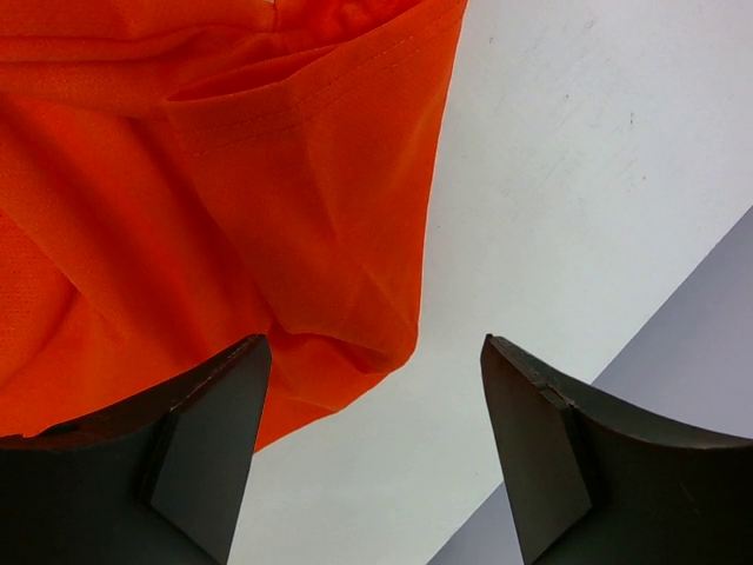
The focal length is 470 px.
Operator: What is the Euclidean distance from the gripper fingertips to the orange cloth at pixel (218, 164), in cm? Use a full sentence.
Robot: The Euclidean distance from the gripper fingertips to the orange cloth at pixel (218, 164) is 7.9 cm.
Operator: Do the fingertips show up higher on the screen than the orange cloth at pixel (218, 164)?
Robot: No.
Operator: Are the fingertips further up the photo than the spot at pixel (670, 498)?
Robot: Yes.
